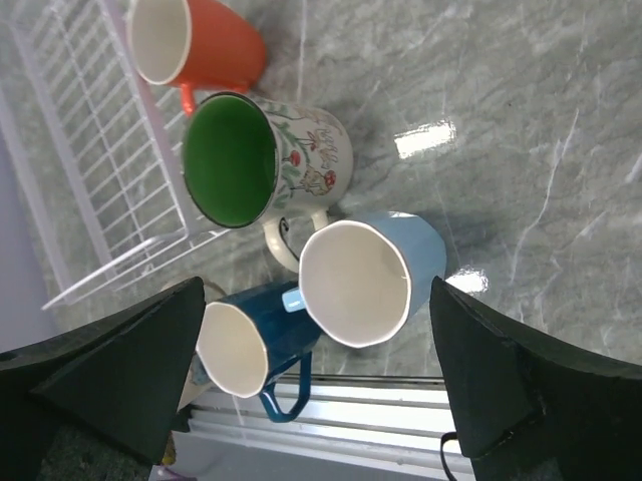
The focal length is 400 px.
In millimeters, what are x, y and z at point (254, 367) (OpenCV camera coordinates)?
(-61, 106, 324)

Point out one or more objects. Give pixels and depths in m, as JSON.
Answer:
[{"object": "light blue cup", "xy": [366, 281], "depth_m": 0.301}]

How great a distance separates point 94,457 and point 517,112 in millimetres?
307

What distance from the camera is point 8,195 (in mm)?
749

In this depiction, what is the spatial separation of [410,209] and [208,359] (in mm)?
219

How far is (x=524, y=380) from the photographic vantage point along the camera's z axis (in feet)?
0.247

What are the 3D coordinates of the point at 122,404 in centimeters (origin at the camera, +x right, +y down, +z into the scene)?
(-4.9, 3.9, 9.2)

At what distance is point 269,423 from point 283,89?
385 millimetres

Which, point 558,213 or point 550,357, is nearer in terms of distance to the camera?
point 550,357

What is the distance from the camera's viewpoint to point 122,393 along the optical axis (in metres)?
0.092

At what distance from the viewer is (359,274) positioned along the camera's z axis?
0.975ft

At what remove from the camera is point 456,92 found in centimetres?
30.4

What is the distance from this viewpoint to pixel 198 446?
57.0 cm

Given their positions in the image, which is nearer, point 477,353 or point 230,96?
point 477,353

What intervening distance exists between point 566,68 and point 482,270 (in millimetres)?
155

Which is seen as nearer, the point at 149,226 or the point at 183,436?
the point at 149,226

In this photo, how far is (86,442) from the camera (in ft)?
0.258

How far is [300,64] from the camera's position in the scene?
0.374 metres
